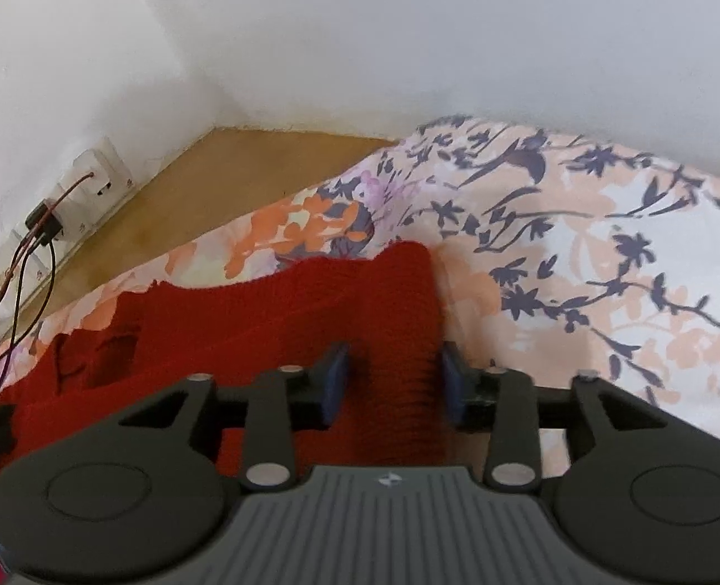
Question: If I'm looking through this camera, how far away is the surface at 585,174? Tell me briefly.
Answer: That's 17.9 cm.

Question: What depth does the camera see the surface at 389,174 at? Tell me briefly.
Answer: 25.9 cm from the camera.

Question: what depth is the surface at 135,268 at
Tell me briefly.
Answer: About 34.4 cm.

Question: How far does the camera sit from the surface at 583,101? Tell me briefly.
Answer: It's roughly 19.3 cm from the lens.

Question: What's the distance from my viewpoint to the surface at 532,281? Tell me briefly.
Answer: Close to 17.2 cm.

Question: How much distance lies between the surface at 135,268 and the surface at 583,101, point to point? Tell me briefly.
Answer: The distance is about 37.7 cm.

